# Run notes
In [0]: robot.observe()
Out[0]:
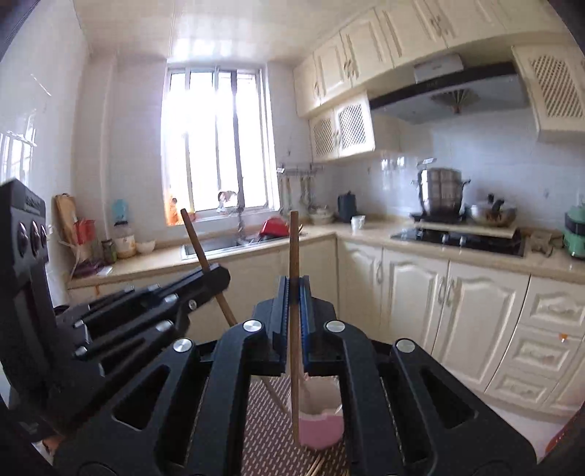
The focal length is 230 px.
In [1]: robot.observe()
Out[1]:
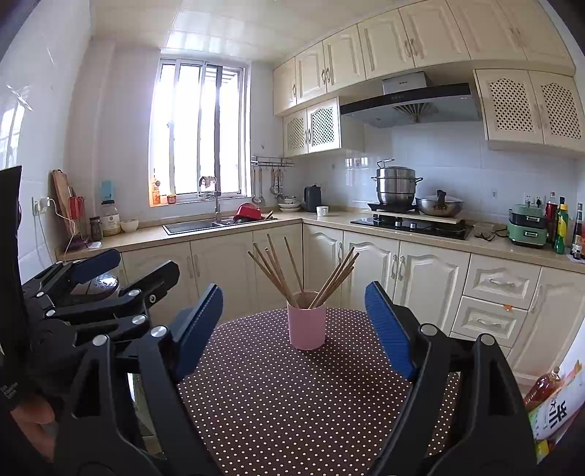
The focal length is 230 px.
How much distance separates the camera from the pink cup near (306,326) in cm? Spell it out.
forty-one centimetres

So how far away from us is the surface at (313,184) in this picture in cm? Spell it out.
two hundred twenty-nine centimetres

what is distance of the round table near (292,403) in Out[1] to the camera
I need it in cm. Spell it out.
twenty-eight centimetres

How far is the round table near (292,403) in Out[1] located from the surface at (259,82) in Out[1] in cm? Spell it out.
two hundred forty-three centimetres

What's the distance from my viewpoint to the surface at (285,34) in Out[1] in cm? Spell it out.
one hundred forty centimetres

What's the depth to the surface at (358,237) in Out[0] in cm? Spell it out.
one hundred twenty-six centimetres

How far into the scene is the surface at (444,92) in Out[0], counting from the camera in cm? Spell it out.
seventy-four centimetres

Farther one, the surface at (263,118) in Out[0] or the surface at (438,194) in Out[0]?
the surface at (263,118) in Out[0]

